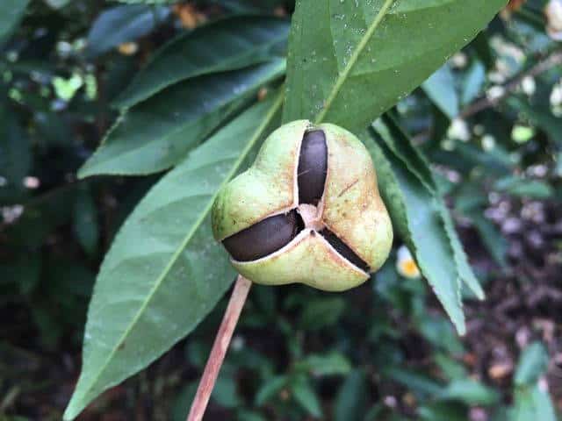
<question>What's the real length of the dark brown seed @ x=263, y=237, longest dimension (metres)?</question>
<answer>0.013</answer>
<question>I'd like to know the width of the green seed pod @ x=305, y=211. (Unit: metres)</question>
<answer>0.029</answer>
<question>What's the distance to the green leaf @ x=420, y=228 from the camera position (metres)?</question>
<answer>0.203</answer>
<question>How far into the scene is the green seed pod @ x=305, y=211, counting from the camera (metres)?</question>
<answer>0.155</answer>
